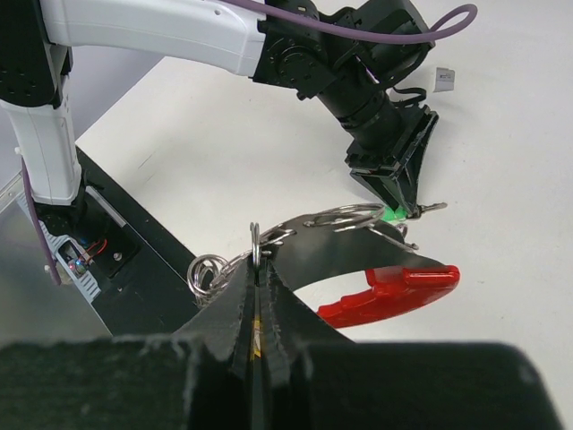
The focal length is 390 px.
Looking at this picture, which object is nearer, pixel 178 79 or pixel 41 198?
pixel 41 198

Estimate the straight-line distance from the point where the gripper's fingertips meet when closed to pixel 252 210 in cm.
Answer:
43.8

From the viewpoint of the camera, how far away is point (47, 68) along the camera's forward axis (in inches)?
12.67

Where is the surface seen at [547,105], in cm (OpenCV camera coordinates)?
(34.7, -14.7, 53.8)

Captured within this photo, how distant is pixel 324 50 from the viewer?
35.7 centimetres

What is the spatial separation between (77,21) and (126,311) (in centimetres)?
39.6

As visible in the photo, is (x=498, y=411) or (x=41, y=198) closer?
(x=498, y=411)

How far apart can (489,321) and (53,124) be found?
51.6 centimetres

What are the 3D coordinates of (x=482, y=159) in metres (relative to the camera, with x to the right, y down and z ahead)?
(0.255, -0.073, 0.524)

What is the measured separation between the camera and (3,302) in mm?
630

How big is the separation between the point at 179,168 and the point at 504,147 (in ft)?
1.62

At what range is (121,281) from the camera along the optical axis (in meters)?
0.58

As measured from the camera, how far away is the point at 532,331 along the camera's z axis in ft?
1.36

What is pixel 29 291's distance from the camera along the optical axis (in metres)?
0.62

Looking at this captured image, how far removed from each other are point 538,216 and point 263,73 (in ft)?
1.18

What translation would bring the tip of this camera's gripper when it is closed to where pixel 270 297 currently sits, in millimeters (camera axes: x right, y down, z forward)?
(7, 2, -49)

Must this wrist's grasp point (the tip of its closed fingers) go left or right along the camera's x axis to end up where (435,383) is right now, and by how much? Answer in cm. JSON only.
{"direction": "right", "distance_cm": 2.3}

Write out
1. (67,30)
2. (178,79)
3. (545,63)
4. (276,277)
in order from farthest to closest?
(178,79) > (545,63) > (67,30) > (276,277)

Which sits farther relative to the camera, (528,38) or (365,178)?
(528,38)

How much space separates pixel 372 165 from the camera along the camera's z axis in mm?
455

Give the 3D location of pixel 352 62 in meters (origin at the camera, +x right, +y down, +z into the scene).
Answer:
(0.064, -0.150, 0.384)

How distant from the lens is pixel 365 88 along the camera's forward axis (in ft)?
1.33

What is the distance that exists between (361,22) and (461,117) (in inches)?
10.30

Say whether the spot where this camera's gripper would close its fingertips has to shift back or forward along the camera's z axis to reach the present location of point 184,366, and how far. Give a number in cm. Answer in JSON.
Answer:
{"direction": "back", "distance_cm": 11.8}

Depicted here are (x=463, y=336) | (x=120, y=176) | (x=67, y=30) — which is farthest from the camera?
(x=120, y=176)

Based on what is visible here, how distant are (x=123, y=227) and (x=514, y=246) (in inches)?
22.37

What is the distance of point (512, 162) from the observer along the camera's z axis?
0.51m
